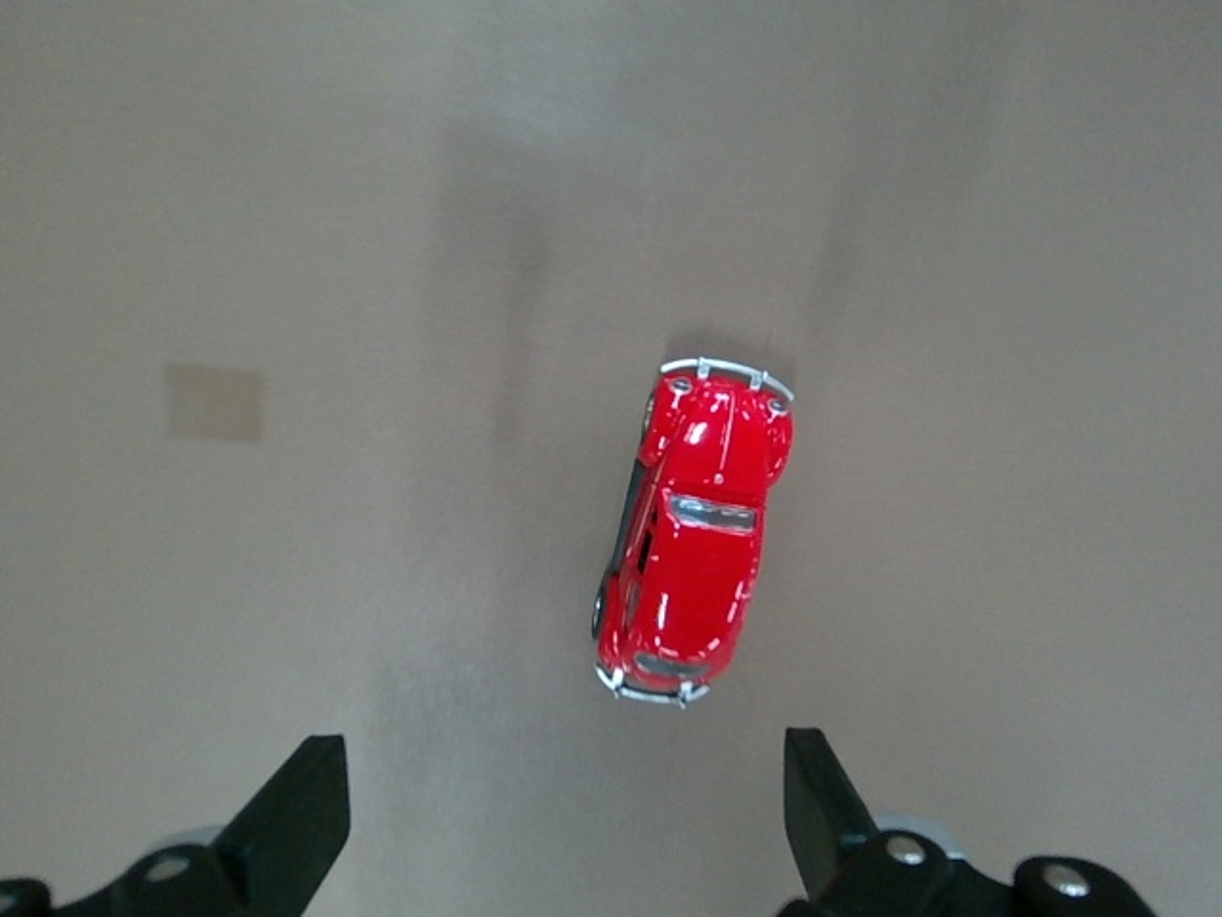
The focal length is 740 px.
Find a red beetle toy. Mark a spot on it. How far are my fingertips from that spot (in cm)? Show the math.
Where the fingertips would meet: at (570, 746), depth ≈ 16.4 cm
Red beetle toy: at (673, 600), depth ≈ 22.3 cm
Ahead = object depth − fingertip depth = 22.3 − 16.4 = 5.9 cm
Right of the fingertips ≈ 2.7 cm
Down from the fingertips ≈ -2.2 cm
Straight-line distance = √(ahead² + right² + down²) = √(5.9² + 2.7² + (-2.2)²) = 6.9 cm
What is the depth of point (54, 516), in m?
0.24
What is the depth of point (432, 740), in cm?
26.4
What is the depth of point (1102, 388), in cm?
25.2
